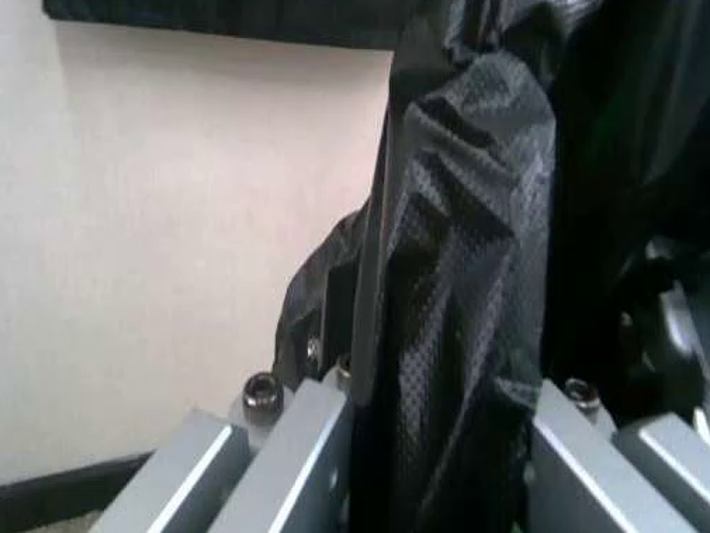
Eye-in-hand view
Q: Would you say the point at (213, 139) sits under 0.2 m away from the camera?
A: No.
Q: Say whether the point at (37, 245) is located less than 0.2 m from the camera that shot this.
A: No.
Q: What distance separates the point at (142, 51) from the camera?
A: ~0.363 m.
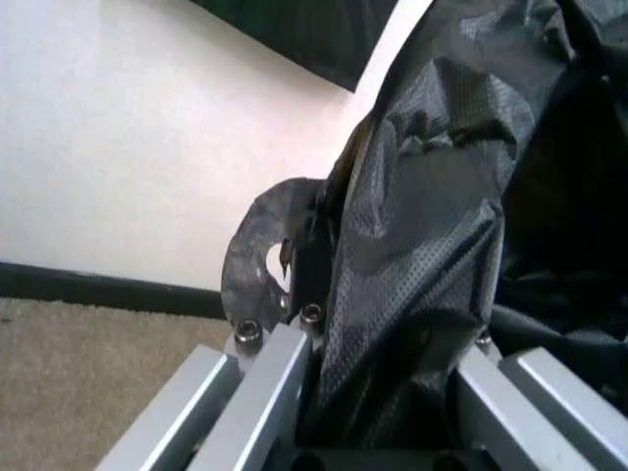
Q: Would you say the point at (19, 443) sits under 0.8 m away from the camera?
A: Yes.
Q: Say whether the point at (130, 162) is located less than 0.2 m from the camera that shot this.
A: No.
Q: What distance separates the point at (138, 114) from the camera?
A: ~0.391 m.
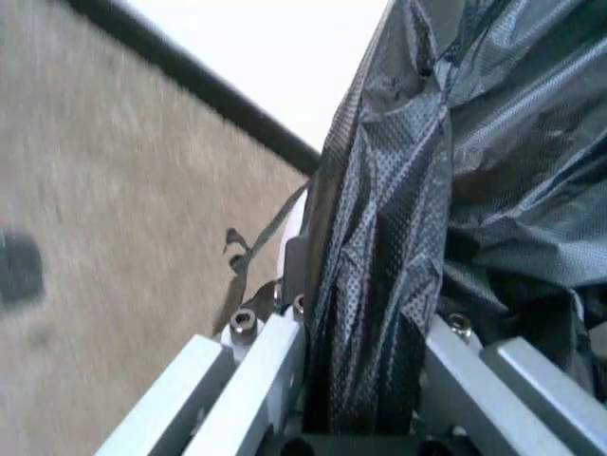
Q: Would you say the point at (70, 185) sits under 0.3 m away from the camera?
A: No.
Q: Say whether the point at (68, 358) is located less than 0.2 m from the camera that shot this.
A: No.
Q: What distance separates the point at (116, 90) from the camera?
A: ~0.414 m.
